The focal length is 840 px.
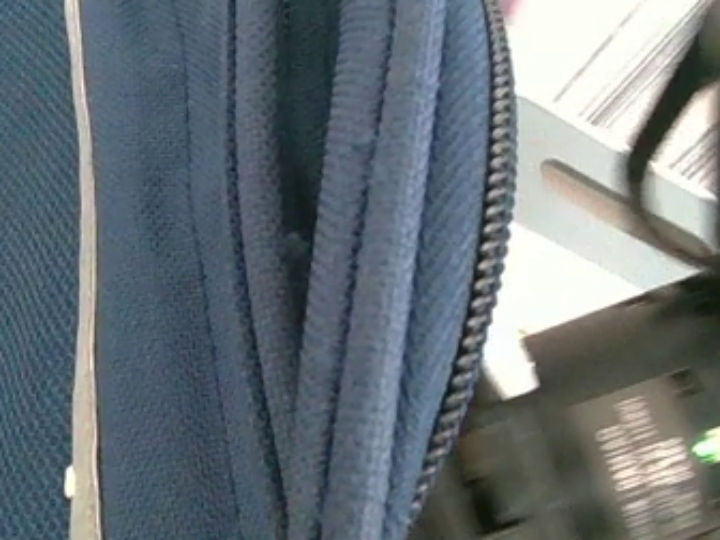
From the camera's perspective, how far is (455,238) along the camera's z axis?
0.072 metres

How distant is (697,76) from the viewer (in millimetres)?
159

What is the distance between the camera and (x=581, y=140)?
49.2cm

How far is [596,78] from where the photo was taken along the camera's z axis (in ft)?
1.875

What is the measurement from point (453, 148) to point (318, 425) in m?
0.027

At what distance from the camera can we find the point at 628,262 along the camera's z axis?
0.445 metres

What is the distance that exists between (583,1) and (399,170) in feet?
1.698

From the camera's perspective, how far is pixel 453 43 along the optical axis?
0.077 meters

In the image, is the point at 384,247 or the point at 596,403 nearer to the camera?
the point at 384,247

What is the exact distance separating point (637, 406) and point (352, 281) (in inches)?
4.82

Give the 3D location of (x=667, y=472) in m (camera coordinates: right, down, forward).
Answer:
(0.062, 0.041, 0.172)

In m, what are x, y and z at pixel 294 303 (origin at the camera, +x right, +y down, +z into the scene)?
(-0.006, 0.003, 0.079)

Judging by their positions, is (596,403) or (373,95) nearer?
(373,95)

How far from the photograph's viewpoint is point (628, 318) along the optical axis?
188 millimetres

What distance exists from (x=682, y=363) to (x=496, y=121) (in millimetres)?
119

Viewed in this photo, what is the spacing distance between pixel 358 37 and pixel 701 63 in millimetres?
102

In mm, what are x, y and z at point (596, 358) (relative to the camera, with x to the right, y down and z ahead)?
(51, 19, 182)

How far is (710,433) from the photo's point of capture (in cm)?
17.2

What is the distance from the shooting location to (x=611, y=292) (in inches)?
16.99

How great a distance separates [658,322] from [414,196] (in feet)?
0.426
